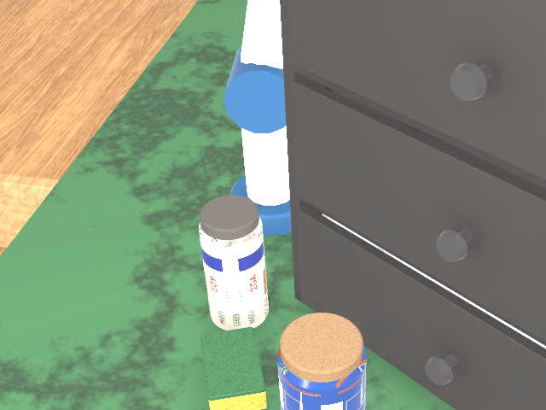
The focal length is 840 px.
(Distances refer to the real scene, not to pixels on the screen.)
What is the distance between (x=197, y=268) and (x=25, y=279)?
218 millimetres

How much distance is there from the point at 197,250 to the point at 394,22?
1.659 ft

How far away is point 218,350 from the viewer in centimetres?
89.8

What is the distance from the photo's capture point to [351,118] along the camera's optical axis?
75.6 centimetres

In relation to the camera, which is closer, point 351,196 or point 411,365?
point 351,196

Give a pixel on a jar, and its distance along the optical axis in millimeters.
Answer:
(322, 364), 731 millimeters

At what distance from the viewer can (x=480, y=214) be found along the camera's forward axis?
68.8 centimetres

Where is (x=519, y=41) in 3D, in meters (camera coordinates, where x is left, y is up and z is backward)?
(-0.172, 0.114, -0.582)

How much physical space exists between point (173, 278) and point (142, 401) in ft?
0.632

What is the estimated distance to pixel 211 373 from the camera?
2.862 feet

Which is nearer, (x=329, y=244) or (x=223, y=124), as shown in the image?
(x=329, y=244)

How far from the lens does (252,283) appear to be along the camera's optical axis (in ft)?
3.015

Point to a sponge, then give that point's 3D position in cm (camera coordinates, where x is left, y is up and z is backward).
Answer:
(233, 370), at (4.1, -17.3, -87.4)

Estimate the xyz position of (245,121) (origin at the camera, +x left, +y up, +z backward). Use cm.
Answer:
(3.3, 10.0, -100.1)

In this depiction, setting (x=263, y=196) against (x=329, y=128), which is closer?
(x=329, y=128)

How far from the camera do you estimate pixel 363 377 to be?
760 mm

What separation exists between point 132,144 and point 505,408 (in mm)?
729

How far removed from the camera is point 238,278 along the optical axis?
2.976 feet

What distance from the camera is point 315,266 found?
91.6 centimetres
